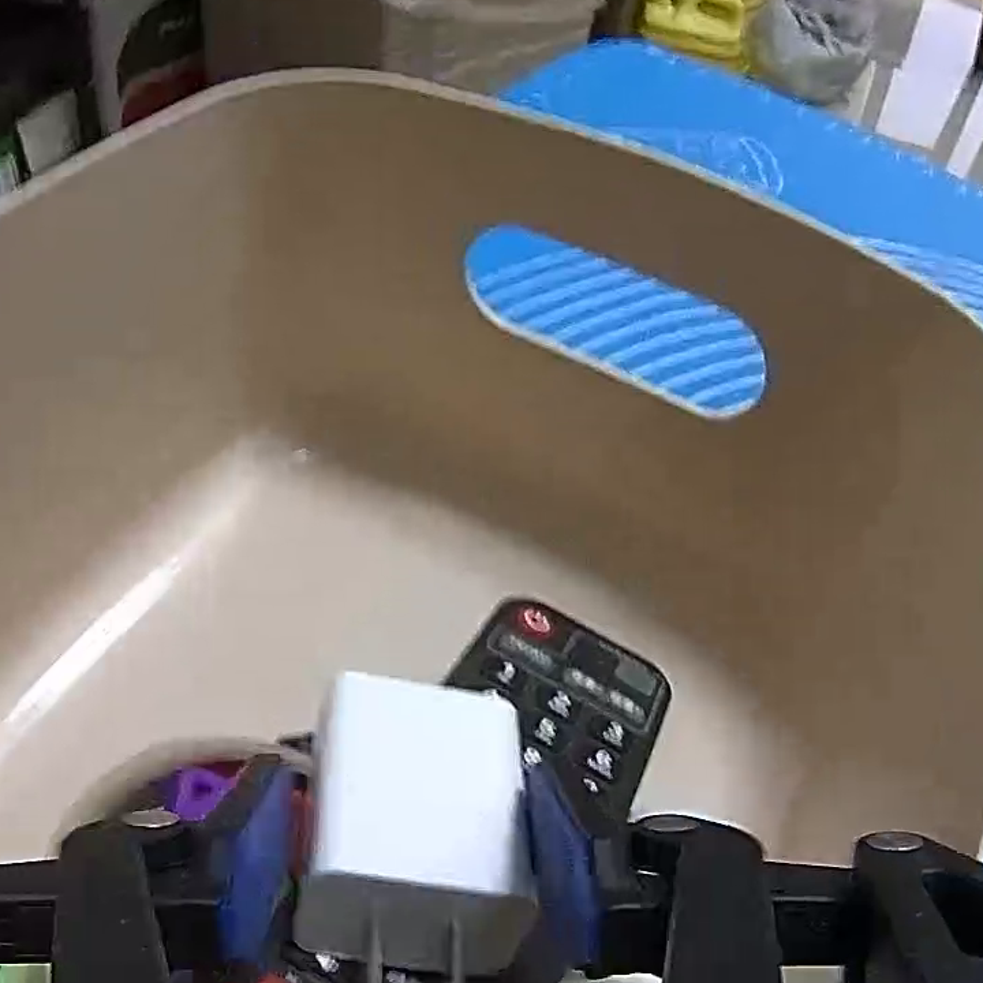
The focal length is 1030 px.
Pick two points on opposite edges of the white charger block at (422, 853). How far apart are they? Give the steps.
Real size ≈ 4.5 cm
Edges: (409, 968), (443, 688)
Size in pixels = √((443 - 409)² + (968 - 688)²) = 282 px
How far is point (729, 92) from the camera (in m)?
0.50
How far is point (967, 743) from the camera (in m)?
0.14
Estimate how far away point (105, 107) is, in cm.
95.6
